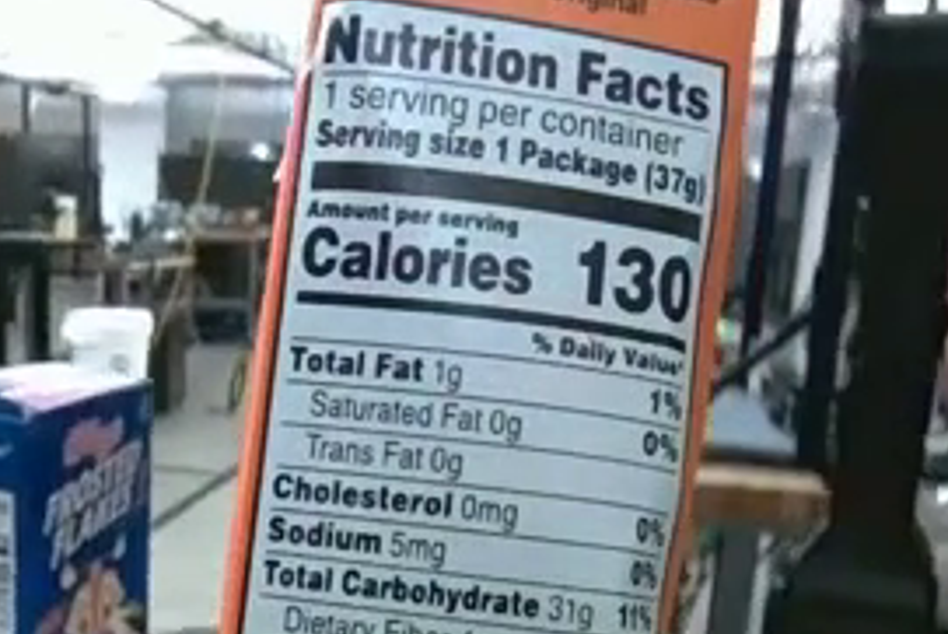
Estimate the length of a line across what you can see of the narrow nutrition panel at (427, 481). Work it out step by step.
True size ≈ 3.7 cm
Edge pixels: (243, 462), (691, 510)
Size in the image = √((691 − 243)² + (510 − 462)²) = 451 px
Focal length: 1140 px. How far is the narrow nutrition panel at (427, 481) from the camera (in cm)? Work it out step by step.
Depth = focal length × true size / size in the image = 1140 × 3.7 / 451 = 9.4 cm
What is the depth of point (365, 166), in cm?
9.3
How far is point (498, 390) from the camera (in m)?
0.092
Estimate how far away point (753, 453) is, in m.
1.702
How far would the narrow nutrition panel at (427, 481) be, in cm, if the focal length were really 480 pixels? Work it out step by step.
Depth = focal length × true size / size in the image = 480 × 3.7 / 451 = 3.9 cm
